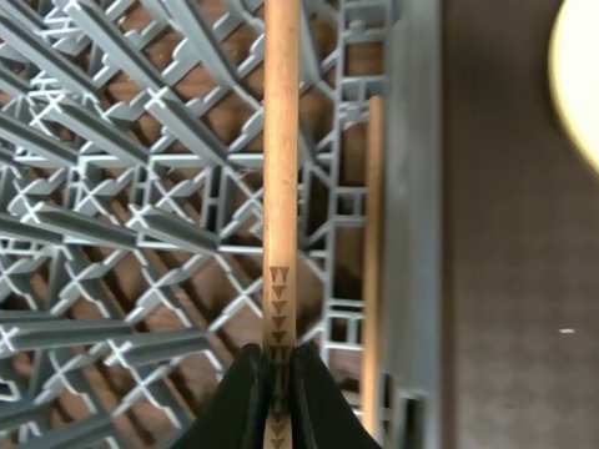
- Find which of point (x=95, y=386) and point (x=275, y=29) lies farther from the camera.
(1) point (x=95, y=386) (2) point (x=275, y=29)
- 1
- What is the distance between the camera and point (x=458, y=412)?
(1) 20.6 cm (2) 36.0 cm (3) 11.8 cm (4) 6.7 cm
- 1
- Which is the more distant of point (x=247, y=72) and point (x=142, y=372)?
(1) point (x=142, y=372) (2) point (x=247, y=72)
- 2
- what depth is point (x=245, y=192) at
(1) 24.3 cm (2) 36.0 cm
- 1
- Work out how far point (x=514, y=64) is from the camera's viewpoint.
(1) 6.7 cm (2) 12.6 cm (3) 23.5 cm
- 3
